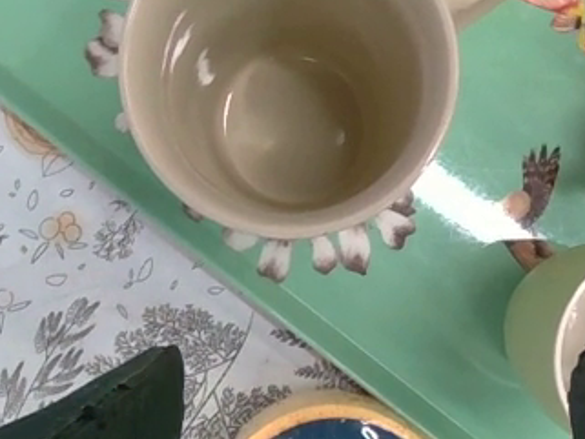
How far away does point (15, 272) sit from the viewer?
359 mm

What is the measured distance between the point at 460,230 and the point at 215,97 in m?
0.124

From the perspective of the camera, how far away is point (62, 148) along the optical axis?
13.74 inches

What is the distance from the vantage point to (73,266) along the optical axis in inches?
14.12

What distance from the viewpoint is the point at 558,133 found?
35.8 cm

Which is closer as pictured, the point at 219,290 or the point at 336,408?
the point at 336,408

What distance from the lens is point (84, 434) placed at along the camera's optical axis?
10.3cm

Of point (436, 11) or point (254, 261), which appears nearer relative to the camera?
point (436, 11)

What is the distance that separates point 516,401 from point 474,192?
0.100m

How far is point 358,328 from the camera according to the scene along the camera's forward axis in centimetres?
35.5

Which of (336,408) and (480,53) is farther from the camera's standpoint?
(480,53)

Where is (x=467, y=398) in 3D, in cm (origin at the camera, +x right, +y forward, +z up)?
(8.1, 35.3, -8.3)

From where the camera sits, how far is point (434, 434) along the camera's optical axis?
1.124ft

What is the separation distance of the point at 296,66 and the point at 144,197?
88 mm

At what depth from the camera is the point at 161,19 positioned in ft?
0.755

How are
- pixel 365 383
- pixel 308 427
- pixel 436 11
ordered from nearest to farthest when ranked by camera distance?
pixel 436 11 < pixel 308 427 < pixel 365 383

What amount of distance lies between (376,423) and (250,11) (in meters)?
0.168

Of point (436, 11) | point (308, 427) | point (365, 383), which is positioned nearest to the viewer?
point (436, 11)

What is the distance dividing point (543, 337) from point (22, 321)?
226mm

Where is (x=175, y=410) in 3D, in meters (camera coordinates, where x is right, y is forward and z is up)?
(-0.021, 0.145, -0.035)

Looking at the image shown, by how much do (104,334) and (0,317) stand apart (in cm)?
4.5

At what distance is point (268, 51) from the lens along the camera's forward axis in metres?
0.338

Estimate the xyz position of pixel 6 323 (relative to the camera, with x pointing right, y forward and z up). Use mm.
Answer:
(-124, 358, -46)
